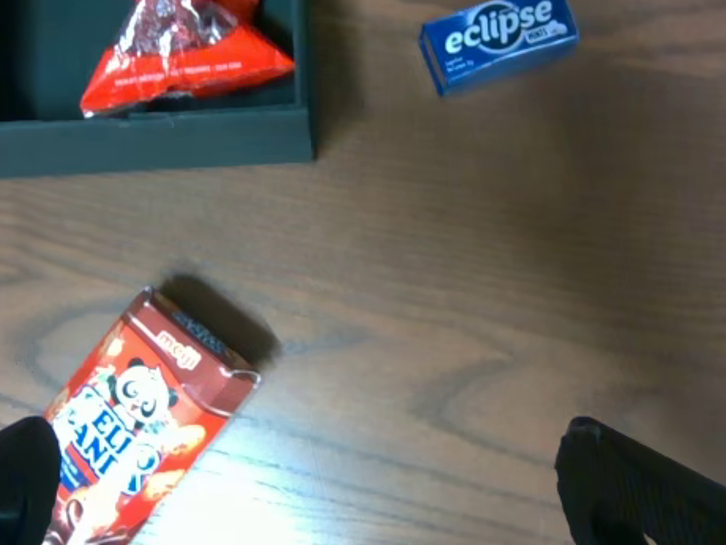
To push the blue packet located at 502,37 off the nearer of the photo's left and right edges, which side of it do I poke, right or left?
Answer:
left
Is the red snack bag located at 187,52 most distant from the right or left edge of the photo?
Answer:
right
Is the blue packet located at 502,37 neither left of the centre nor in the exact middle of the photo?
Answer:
yes
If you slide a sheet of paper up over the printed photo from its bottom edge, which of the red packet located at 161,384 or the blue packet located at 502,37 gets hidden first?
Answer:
the red packet
